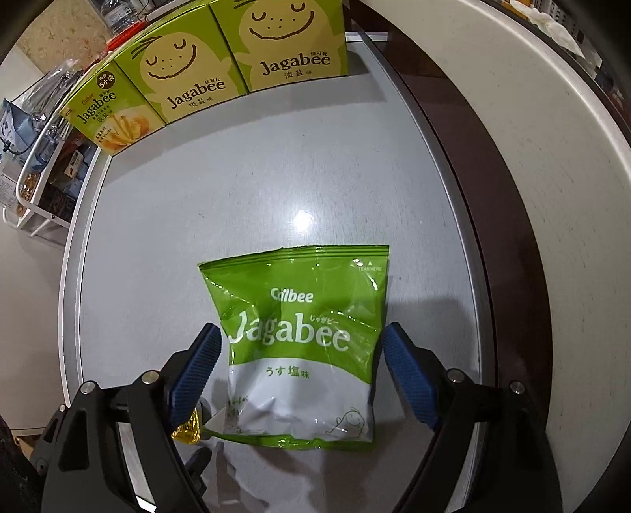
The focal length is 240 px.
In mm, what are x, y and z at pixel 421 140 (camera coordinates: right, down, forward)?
(88, -94, 149)

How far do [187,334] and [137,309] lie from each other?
5.6 cm

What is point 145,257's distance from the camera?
0.548ft

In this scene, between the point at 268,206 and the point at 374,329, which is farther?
the point at 268,206

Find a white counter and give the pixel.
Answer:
(552, 137)

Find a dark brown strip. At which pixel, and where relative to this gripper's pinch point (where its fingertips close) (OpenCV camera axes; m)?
[497, 236], offset (0.126, -0.056, -0.008)

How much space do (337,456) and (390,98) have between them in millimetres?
269

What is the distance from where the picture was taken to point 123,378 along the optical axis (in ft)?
0.47

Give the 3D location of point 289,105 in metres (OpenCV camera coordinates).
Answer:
(-0.013, -0.142, 0.181)

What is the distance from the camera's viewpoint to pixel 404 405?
0.11 m

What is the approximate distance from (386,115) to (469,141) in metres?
0.07

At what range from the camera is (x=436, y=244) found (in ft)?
0.43

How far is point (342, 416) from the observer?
3.58 inches

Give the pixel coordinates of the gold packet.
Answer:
(188, 430)

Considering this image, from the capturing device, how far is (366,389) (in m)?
0.10

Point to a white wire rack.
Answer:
[36,157]

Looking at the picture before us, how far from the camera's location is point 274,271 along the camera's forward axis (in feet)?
0.37

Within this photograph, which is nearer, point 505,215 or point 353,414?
point 353,414

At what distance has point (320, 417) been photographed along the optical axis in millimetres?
90

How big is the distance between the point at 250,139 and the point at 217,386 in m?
0.19

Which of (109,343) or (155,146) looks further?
(155,146)
